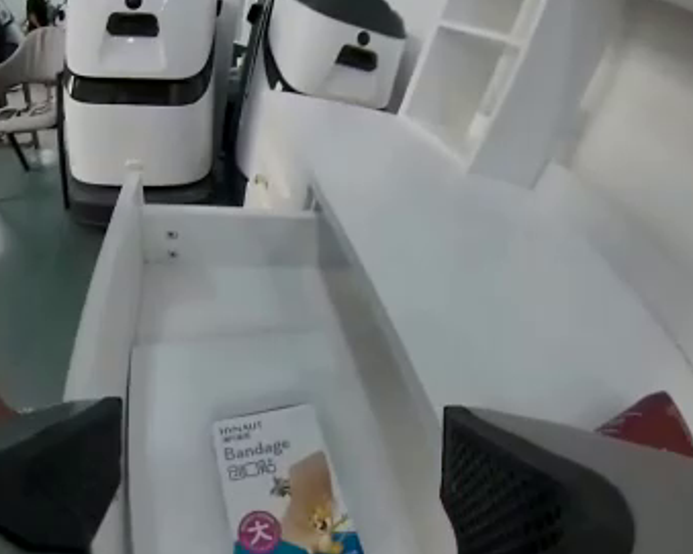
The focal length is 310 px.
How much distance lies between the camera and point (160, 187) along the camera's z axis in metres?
1.033

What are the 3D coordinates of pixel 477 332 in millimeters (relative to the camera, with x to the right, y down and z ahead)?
(106, 44, 248)

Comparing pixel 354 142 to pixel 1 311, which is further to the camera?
pixel 1 311

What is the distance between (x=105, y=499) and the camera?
5.6cm

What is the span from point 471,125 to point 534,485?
0.961 metres

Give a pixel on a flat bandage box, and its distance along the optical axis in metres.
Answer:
(289, 501), 0.194 metres

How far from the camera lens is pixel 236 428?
21.8 centimetres

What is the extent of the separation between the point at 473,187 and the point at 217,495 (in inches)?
21.95

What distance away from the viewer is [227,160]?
4.658 ft

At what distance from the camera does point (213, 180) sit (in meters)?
1.252

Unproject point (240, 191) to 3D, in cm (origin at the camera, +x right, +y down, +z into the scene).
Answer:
(-45.5, -37.7, 125.0)

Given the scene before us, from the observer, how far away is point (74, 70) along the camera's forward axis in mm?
618

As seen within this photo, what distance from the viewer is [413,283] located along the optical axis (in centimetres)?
26.4

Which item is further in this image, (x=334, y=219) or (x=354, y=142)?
(x=354, y=142)

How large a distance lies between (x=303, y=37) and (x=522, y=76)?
0.777 meters

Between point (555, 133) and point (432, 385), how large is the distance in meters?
0.660

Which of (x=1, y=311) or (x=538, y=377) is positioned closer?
(x=538, y=377)

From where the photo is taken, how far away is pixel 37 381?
0.605m
